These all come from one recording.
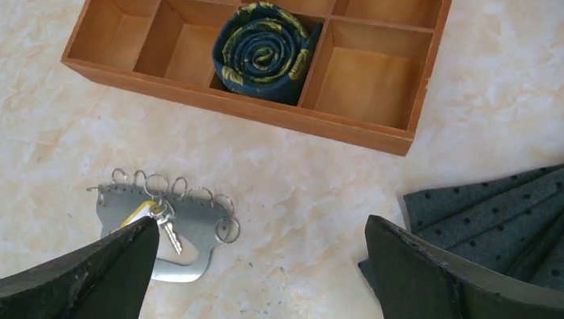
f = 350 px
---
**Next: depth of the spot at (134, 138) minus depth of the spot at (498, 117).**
2.8 in, approximately.

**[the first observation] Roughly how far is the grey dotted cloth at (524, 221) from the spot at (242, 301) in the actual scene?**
Straight line: 9.0 in.

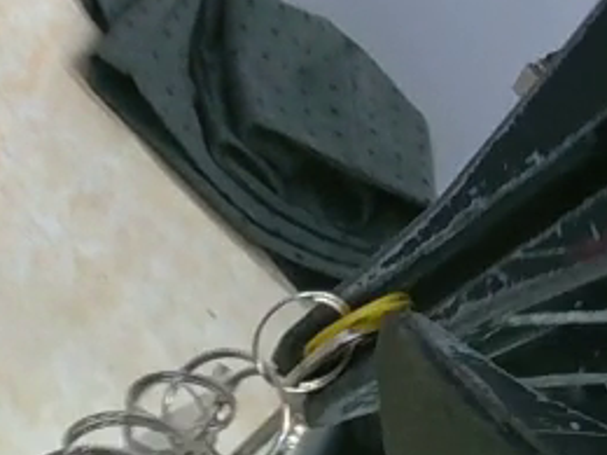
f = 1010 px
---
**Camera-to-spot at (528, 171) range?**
I'd estimate 6.9 in.

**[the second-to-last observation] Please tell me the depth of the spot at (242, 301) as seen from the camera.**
I'd say 11.8 in.

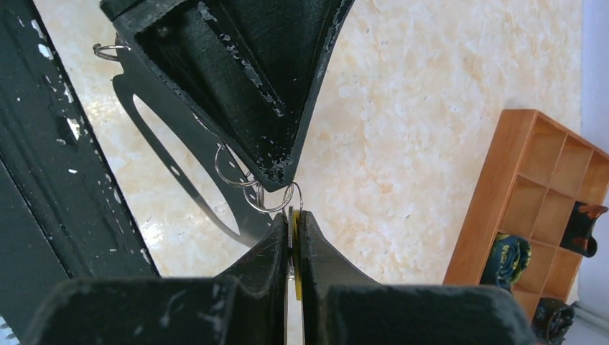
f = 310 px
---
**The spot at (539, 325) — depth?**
That's 19.8 in.

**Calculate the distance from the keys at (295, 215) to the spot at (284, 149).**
approx 1.2 in

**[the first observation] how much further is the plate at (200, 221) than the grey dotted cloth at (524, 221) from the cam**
The plate at (200, 221) is farther by 3.1 in.

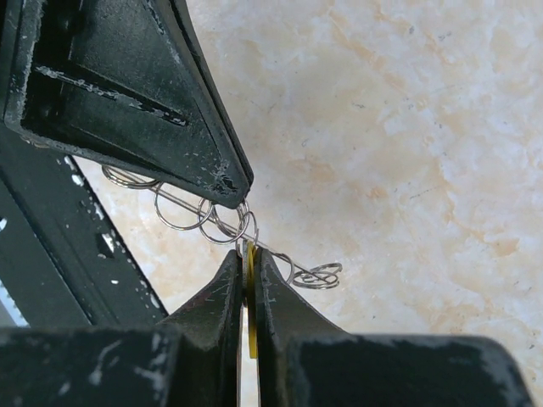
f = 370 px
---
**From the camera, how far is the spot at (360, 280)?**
It's about 12.2 in away.

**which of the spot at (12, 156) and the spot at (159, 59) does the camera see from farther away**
I think the spot at (12, 156).

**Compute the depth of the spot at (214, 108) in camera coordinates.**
Roughly 5.0 in.

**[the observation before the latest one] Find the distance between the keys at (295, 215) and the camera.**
Roughly 5.3 in from the viewpoint.

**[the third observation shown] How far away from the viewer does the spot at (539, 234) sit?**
The spot at (539, 234) sits about 20.5 in away.

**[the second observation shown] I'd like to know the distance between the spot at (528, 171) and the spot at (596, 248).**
Roughly 0.7 in.

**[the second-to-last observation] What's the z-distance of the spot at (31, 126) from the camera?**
Close to 9.6 in.

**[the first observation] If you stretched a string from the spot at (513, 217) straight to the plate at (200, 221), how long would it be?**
They're about 10.0 in apart.

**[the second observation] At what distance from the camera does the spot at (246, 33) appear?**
About 24.7 in from the camera.

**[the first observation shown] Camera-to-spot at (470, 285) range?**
It's about 3.0 in away.

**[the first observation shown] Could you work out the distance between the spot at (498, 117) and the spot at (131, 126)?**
Roughly 13.7 in.

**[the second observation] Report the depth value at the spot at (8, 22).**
Approximately 20.5 in.

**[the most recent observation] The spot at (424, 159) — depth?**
Around 11.7 in.

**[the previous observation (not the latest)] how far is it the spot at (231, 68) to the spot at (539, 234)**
They're about 24.0 in apart.

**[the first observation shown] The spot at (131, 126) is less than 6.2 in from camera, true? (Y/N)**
N

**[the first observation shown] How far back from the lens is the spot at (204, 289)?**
Its depth is about 12.2 in.

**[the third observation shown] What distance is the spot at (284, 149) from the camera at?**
The spot at (284, 149) sits about 4.9 in away.

